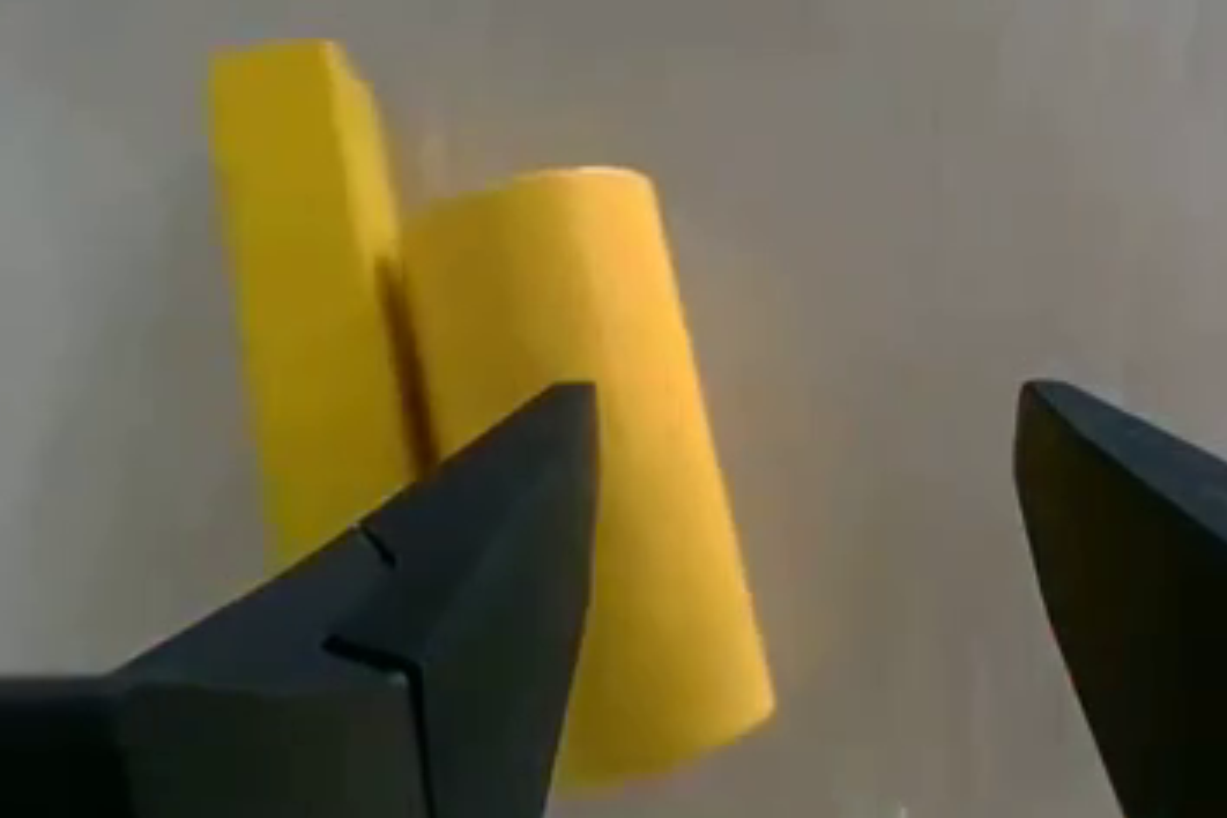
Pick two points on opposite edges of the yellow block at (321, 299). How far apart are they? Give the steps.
Real span ≈ 1.6 cm
Edges: (239, 311), (397, 288)
Span in the image = √((397 - 239)² + (311 - 288)²) = 160 px
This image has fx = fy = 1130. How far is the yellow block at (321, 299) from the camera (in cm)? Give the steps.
Depth = focal length · real span / span in the image = 1130 · 1.6 / 160 = 11.3 cm
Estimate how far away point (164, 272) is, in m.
0.14
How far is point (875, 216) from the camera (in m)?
0.15
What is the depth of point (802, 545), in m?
0.14
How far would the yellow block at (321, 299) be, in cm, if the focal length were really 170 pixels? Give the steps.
Depth = focal length · real span / span in the image = 170 · 1.6 / 160 = 1.7 cm
